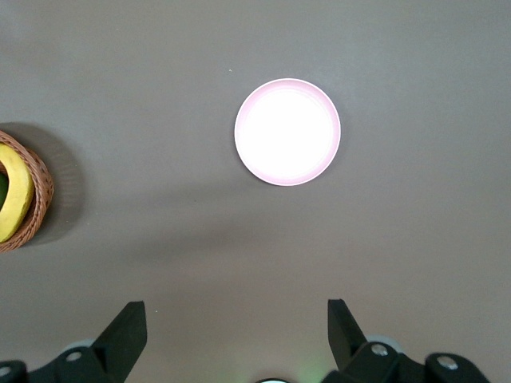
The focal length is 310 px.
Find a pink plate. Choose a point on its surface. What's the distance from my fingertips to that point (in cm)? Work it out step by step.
Where the fingertips would meet: at (237, 305), depth ≈ 16.4 cm
Pink plate: at (288, 123), depth ≈ 58.3 cm
Forward = object depth - fingertip depth = 58.3 - 16.4 = 41.9 cm
Right of the fingertips ≈ 7.0 cm
Down from the fingertips ≈ -19.1 cm
Total distance = √(forward² + right² + down²) = √(41.9² + 7.0² + (-19.1)²) = 46.6 cm
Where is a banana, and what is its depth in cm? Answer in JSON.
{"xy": [20, 191], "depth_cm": 57.1}
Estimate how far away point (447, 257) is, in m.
0.63
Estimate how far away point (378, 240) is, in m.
0.63
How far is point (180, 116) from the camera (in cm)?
59.5
